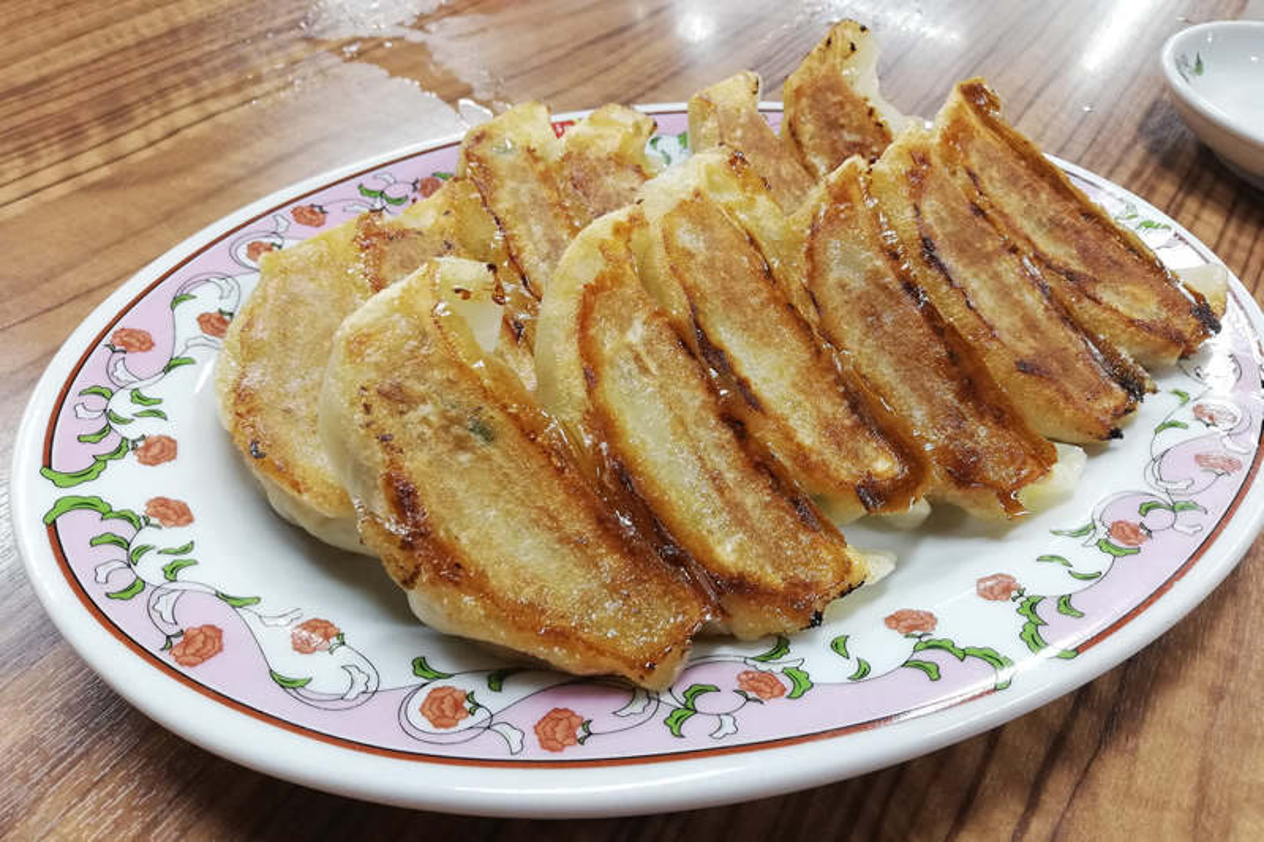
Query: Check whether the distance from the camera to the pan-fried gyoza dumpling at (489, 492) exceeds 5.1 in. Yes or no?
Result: Yes
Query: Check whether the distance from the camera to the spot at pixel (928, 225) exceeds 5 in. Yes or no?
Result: Yes
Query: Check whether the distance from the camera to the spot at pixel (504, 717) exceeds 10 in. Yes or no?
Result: No
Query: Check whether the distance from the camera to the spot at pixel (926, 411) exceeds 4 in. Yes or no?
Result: Yes
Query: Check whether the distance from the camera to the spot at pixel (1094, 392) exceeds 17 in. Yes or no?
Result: No
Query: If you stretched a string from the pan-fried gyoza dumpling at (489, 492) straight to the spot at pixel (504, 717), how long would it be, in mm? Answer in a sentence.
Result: Measured in 3D, the distance from the pan-fried gyoza dumpling at (489, 492) to the spot at pixel (504, 717) is 38 mm.
